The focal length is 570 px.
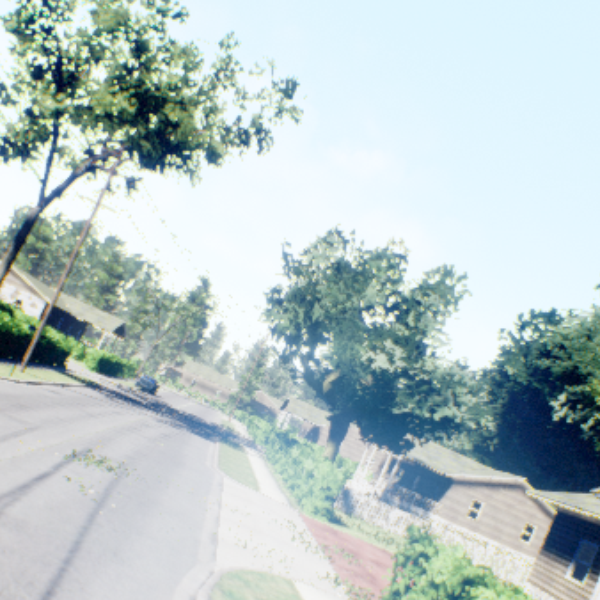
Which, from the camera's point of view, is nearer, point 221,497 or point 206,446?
point 221,497

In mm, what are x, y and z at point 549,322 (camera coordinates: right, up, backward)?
(26812, -2988, -62268)

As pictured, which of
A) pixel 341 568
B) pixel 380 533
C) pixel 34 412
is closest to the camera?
pixel 341 568

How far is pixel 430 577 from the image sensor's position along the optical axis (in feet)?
29.8

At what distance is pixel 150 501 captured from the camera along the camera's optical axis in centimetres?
1260

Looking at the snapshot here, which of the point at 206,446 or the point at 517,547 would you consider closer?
the point at 206,446

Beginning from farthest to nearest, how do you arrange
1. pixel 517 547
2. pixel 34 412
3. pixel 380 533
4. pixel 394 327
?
pixel 517 547, pixel 394 327, pixel 380 533, pixel 34 412

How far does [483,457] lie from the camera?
68210 mm

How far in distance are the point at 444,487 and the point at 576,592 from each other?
27.0 meters

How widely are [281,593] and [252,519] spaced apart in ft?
19.7

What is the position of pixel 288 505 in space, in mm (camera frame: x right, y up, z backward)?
(-466, -8141, -21195)

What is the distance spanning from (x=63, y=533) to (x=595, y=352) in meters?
54.2

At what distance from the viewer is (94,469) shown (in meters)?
13.4

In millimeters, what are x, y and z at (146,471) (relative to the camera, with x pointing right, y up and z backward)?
(-4567, -5146, -16095)

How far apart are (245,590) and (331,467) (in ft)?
42.8

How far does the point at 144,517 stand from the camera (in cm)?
1110

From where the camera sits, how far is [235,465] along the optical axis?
26328 mm

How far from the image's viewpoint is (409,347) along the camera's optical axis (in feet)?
91.9

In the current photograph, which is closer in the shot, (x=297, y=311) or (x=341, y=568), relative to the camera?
(x=341, y=568)

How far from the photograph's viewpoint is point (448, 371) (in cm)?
2772

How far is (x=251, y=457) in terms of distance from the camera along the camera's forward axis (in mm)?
34921

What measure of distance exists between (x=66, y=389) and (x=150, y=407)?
12136 millimetres

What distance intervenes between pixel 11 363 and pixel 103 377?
22.9 metres
